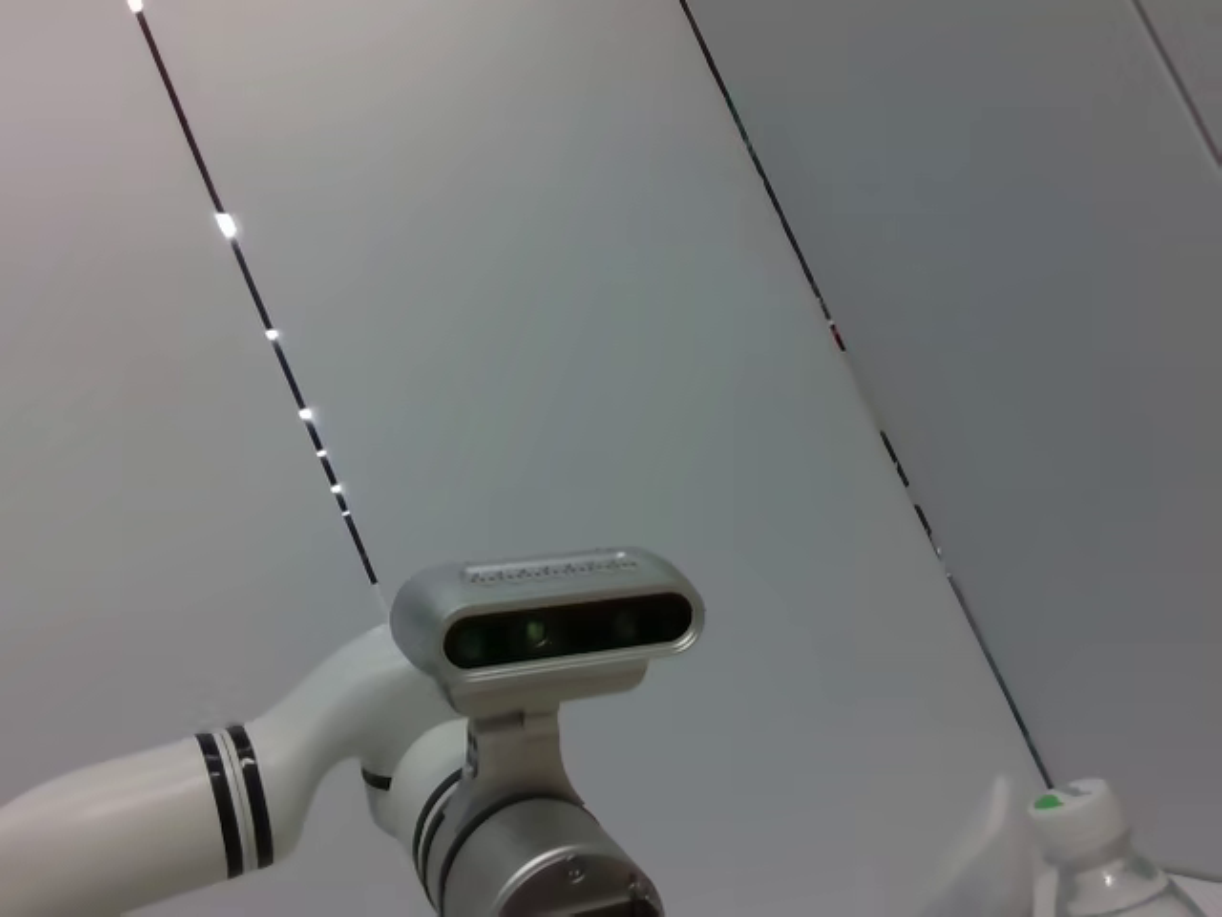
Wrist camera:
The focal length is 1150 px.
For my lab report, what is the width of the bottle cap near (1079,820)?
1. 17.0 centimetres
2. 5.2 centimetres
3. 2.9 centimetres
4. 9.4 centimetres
3
